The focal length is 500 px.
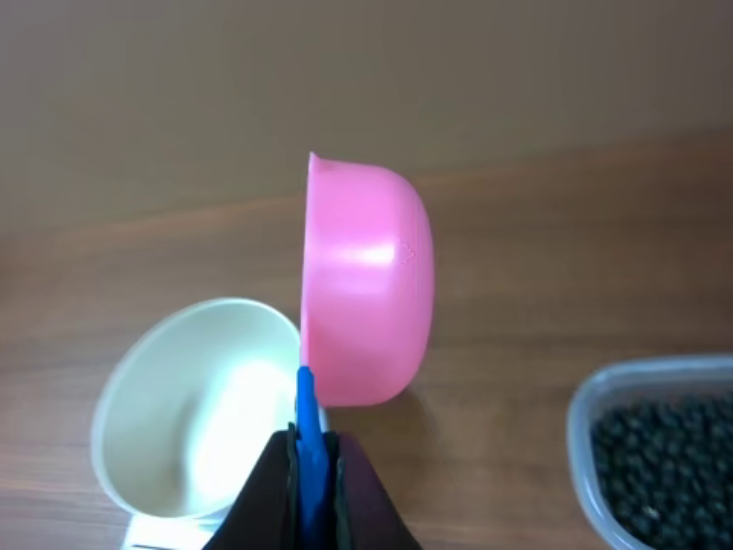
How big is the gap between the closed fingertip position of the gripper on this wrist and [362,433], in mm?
326

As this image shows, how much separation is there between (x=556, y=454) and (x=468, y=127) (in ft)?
1.09

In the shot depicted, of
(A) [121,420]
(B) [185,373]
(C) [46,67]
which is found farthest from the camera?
(C) [46,67]

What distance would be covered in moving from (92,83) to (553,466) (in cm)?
57.3

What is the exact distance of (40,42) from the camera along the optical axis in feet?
1.57

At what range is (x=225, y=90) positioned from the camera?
514 millimetres

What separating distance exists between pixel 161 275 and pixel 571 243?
18.00 inches

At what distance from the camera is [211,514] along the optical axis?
28.7cm

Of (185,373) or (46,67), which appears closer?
(185,373)

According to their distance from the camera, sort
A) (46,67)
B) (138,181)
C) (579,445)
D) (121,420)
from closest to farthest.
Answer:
1. (579,445)
2. (121,420)
3. (46,67)
4. (138,181)

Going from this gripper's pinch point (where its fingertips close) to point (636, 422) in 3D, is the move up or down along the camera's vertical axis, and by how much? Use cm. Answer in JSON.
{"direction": "down", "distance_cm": 5.6}

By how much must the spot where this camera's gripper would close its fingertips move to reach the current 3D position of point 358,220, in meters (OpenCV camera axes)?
(0.008, -0.048, 0.026)

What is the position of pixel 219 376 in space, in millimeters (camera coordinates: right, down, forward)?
(-127, 87, 415)

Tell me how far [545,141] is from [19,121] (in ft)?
2.01

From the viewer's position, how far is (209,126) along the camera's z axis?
55.0cm

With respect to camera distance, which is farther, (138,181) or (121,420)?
(138,181)

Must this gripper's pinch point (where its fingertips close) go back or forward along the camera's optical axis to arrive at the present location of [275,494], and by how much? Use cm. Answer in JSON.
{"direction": "back", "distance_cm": 2.8}

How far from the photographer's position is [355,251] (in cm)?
11.7

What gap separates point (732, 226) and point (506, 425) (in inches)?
10.28

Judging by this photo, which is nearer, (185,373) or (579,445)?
(579,445)

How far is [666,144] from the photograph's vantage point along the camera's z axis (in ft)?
1.71

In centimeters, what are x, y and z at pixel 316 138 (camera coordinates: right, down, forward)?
(-5.7, -15.4, 55.6)

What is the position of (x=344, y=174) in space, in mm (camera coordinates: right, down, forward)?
(-6, -26, 128)

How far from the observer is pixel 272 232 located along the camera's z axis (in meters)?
0.59

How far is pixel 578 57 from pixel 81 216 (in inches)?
25.78

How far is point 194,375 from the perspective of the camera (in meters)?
0.41

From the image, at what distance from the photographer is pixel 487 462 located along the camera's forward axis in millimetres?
371
